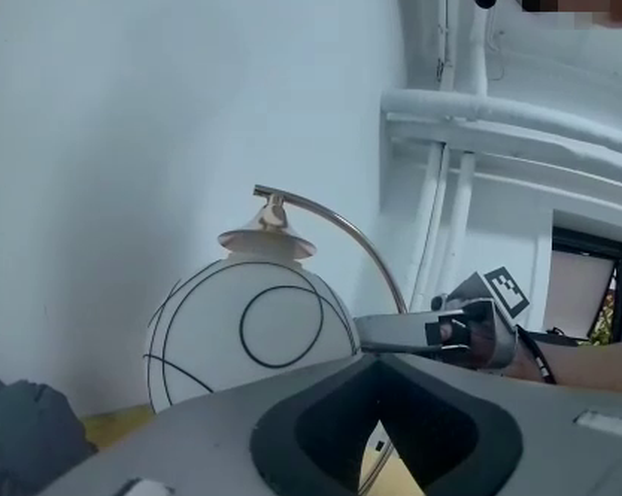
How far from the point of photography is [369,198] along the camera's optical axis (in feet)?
3.81

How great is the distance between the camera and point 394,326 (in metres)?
0.17

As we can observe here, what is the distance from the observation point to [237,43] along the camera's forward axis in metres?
0.34

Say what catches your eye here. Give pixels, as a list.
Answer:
- globe [251, 329]

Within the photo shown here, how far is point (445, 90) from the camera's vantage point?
1112 millimetres

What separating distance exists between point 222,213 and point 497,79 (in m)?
1.98

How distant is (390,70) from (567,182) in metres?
1.36

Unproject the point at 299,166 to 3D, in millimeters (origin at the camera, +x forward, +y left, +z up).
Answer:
(632, 40, 235)

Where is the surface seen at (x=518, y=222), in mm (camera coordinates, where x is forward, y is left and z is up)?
(959, -1200, 135)

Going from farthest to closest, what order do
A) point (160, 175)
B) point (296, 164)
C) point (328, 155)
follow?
point (328, 155) > point (296, 164) > point (160, 175)

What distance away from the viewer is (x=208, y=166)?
40.1cm

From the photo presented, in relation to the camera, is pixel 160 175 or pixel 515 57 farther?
pixel 515 57

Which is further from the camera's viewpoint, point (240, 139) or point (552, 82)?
point (552, 82)

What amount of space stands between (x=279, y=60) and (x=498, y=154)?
1.20 metres

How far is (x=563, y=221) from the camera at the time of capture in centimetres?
88.8

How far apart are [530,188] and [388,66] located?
116.0 cm

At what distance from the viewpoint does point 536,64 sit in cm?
88.2

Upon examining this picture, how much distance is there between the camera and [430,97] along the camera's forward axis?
0.87m
